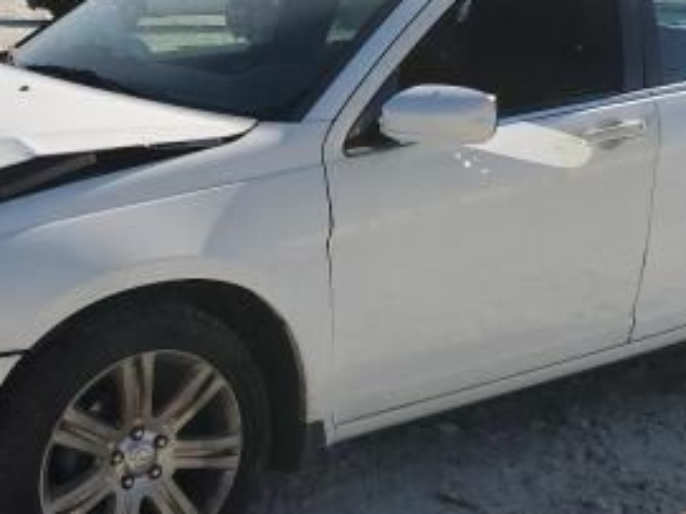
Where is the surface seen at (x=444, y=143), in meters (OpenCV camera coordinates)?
(0.27, -0.30, 3.61)

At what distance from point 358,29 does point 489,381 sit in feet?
3.63

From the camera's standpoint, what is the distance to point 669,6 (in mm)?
4500

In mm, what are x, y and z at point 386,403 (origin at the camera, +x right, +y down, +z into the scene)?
(119, 409, 3804)

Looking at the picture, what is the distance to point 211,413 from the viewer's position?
3.45 m

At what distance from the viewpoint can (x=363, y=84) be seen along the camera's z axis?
3.67m

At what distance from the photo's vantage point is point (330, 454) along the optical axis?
4392 millimetres

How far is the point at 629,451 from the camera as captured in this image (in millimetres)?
4537

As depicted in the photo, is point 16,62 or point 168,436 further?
point 16,62

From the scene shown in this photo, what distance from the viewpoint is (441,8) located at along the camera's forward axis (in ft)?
12.7

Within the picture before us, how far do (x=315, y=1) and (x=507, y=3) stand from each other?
57 cm

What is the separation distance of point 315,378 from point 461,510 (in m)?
0.76

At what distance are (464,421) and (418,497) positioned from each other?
0.62 meters

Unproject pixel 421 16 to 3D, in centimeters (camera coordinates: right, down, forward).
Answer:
(22, -67, 382)

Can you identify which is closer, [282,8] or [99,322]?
[99,322]

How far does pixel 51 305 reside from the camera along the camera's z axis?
3.05m

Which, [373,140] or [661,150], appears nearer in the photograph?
[373,140]

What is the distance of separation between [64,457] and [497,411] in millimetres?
1979

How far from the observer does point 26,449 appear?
309 centimetres

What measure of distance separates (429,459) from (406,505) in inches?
13.6

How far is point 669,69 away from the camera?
4.44 m
